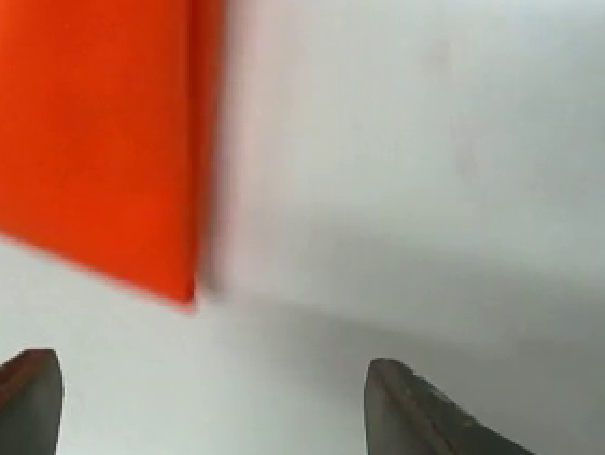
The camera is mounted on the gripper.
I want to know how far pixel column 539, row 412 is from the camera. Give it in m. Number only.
0.188
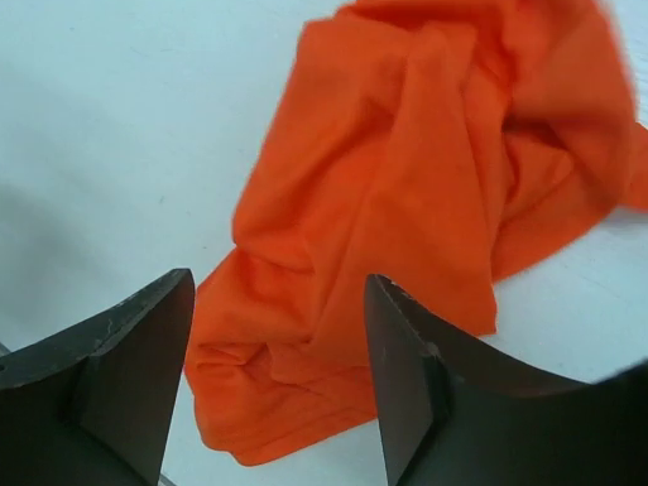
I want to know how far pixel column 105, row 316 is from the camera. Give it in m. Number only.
0.105
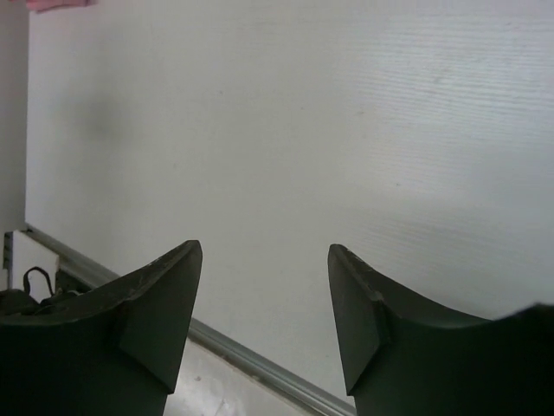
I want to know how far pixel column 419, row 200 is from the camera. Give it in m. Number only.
0.305
